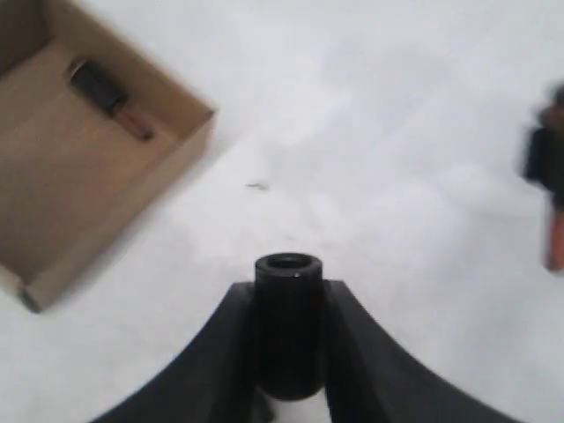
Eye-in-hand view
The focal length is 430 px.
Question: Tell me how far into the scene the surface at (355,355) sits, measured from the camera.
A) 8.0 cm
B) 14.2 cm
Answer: A

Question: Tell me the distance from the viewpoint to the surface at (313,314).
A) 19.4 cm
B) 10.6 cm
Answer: B

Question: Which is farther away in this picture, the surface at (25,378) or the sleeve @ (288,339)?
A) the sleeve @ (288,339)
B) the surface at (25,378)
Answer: B

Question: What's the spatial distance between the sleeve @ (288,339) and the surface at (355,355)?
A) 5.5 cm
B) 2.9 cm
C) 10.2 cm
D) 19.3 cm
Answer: B

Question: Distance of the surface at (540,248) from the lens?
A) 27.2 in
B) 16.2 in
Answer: B

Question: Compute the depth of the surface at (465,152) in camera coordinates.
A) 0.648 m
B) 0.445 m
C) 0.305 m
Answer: B

